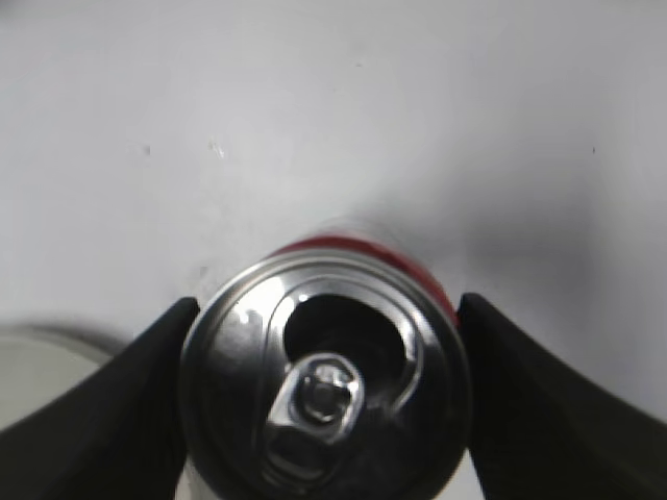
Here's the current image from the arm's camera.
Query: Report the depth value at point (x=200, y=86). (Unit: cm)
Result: Looks like 28.1 cm.
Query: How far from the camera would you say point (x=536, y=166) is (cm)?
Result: It's 27.5 cm away.
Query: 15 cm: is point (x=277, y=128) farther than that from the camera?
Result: yep
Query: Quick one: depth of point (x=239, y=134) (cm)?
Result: 28.3 cm or so.
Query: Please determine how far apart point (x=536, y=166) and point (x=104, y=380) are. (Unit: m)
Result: Straight line: 0.247 m.
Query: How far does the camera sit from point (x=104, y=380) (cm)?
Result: Roughly 8.3 cm.
